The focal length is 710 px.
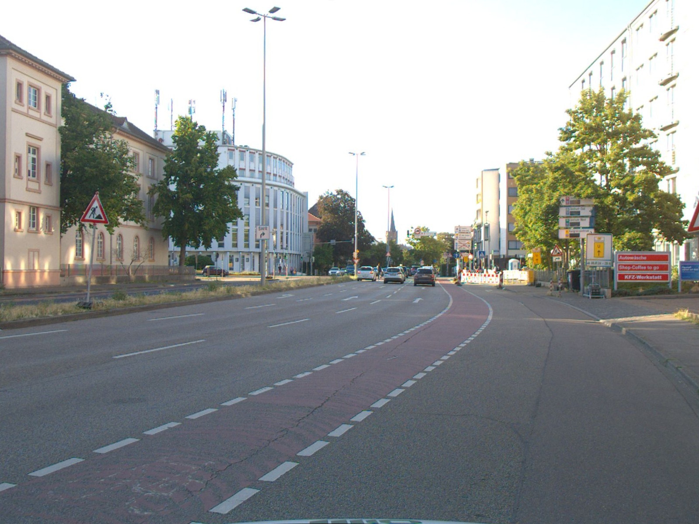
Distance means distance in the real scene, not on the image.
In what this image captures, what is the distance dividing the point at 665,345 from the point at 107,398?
10.6 metres

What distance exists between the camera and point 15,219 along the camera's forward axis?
3965 centimetres

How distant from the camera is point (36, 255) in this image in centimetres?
4178

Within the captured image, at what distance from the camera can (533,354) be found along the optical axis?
12610 millimetres

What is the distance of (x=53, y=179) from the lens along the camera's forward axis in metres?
43.8

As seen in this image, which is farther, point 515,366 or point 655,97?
point 655,97

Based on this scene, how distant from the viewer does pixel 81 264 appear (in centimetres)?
5532

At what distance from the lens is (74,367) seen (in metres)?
9.86

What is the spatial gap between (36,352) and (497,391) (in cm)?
732

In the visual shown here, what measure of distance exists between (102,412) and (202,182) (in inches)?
2504

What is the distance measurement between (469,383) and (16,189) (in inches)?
1463

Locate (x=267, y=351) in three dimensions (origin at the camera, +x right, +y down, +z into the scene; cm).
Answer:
(-140, 146, 1197)

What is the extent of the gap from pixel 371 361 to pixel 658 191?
3446 cm

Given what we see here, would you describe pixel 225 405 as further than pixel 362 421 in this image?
Yes

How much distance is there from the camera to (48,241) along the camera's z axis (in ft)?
141

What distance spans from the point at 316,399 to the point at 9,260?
36.4 metres

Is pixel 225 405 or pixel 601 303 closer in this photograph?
pixel 225 405

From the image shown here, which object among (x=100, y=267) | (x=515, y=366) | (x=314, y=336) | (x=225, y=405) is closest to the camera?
(x=225, y=405)

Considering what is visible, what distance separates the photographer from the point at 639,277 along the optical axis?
115 ft

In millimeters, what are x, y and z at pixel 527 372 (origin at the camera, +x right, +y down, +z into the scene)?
(2657, 1564, 10608)

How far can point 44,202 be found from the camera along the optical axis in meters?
42.8

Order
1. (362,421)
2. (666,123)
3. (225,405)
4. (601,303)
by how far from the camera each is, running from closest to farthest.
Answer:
1. (362,421)
2. (225,405)
3. (601,303)
4. (666,123)

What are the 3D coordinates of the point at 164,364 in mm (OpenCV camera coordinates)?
(-2726, 1436, 10296)
